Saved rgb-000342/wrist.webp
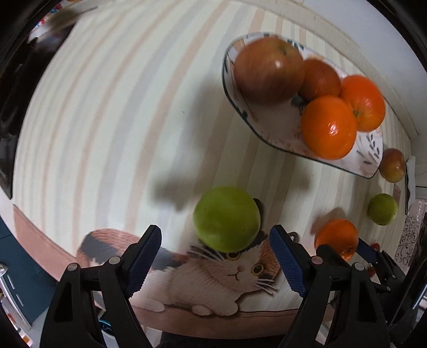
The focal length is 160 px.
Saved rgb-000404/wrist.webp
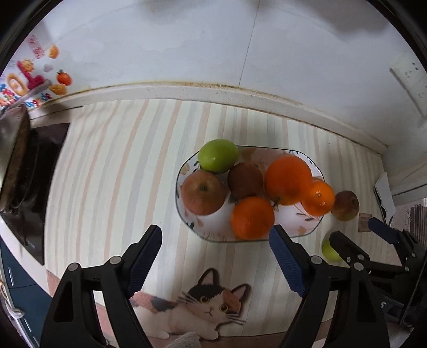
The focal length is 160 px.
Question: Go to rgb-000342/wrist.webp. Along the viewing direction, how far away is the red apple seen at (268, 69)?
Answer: 10.0 cm

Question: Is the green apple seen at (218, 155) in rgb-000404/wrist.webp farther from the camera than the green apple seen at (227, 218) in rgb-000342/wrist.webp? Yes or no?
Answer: Yes

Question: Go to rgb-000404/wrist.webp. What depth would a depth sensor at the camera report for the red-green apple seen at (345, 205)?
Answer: 24.2 cm

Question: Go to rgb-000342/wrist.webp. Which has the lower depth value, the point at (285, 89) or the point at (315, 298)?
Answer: The point at (315, 298)

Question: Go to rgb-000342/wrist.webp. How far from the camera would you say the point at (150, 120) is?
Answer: 15.2 cm

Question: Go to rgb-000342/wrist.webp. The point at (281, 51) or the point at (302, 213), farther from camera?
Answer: The point at (302, 213)

